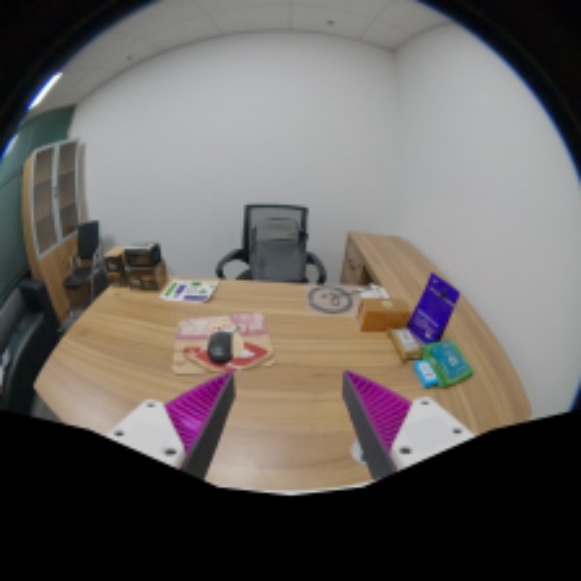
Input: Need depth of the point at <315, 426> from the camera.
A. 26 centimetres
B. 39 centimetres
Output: B
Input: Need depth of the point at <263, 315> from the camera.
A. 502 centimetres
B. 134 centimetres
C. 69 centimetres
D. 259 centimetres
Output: C
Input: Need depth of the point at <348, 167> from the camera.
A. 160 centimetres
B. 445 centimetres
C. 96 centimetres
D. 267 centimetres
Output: A
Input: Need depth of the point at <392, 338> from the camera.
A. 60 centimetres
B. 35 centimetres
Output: A
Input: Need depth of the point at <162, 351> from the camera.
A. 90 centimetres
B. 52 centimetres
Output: B
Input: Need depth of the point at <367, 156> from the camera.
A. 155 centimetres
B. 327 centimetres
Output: A
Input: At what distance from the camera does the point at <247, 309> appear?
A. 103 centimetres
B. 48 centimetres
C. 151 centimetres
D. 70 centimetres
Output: D
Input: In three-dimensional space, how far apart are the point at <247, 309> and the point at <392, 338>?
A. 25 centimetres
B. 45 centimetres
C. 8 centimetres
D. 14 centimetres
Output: B
